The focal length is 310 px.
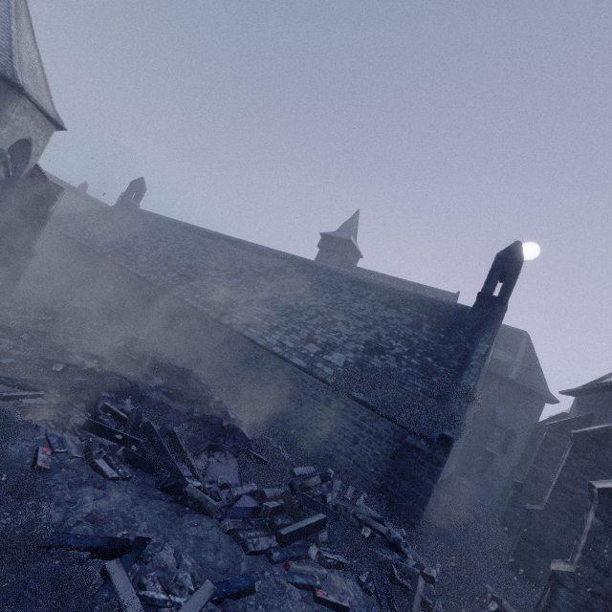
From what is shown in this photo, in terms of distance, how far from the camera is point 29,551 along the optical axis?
4031 mm

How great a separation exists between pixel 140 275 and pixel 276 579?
19884 mm

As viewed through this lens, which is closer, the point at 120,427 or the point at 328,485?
the point at 120,427

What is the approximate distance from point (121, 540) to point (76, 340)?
8.83 meters

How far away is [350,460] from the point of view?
10.9 m

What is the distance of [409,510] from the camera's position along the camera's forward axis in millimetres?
9328

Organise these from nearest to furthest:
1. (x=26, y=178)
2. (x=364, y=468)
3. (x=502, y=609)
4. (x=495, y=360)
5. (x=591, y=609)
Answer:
(x=591, y=609) < (x=502, y=609) < (x=364, y=468) < (x=26, y=178) < (x=495, y=360)

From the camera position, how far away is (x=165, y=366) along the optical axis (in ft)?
39.8

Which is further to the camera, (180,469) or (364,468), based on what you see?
(364,468)

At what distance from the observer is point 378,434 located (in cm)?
1070

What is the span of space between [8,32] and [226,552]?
16788 mm

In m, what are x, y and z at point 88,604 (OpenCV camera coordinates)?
(-2.74, 3.77, 3.86)

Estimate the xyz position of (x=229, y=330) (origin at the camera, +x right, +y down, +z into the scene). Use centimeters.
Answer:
(-387, 124, 1559)

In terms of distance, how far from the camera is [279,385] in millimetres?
13195

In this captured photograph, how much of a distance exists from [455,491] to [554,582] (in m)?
11.3

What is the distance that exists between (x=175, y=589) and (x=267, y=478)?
3.90 m

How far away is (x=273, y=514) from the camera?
718cm

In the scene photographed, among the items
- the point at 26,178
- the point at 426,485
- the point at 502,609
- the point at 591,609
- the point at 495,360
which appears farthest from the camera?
the point at 495,360

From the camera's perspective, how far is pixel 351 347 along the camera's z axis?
1373cm

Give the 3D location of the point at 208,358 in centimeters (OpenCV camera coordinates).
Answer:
(-498, 267, 1570)

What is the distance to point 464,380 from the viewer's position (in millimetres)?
11602

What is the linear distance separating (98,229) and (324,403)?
30.1m
